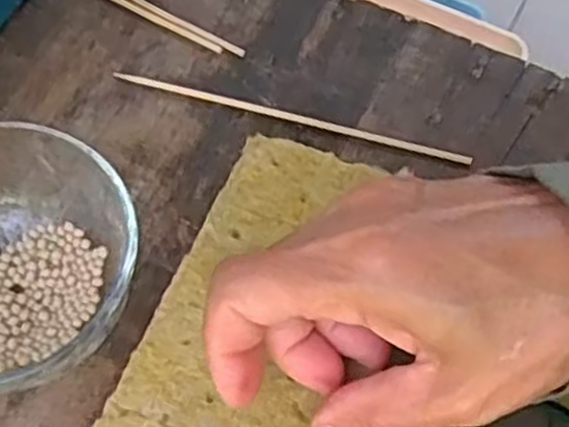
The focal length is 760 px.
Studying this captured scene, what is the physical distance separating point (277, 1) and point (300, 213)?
119 mm

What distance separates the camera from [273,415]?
23.3 cm

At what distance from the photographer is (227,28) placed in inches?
13.24

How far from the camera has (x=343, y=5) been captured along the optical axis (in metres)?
0.340

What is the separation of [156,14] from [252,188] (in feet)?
0.358

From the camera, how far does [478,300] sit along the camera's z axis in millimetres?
182

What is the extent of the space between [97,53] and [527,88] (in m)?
0.180

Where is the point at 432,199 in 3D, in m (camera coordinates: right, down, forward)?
(0.039, -0.003, 0.199)

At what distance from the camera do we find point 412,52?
32.8 centimetres

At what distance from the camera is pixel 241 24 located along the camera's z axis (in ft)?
1.110

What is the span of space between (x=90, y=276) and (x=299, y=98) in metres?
0.112

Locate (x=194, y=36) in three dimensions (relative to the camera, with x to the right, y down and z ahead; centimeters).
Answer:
(-3.7, -7.3, 33.4)

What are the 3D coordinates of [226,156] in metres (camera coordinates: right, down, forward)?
(-0.022, -0.022, 0.307)

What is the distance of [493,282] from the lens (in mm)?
182

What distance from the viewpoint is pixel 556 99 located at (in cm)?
31.4

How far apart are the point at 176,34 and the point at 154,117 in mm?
42

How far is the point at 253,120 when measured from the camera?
31.5 centimetres
